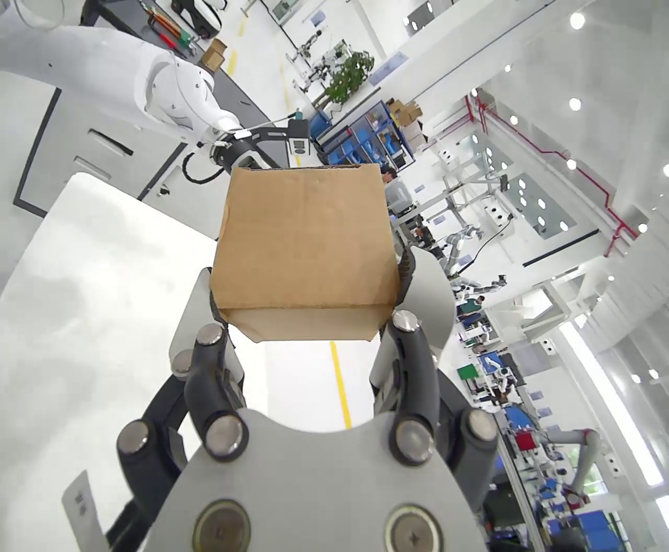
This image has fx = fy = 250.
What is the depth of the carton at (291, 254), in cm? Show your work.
Physical size ≈ 7.6 cm
Endpoints: (215, 257), (395, 251)
Size in the image = √((395 − 215)² + (257 − 251)²) = 180 px
Distance from the camera = focal length × physical size ÷ size in the image = 250 × 7.6 ÷ 180 = 10.6 cm
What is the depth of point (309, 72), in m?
5.491
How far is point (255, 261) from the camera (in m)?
0.106
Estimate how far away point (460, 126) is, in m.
6.053
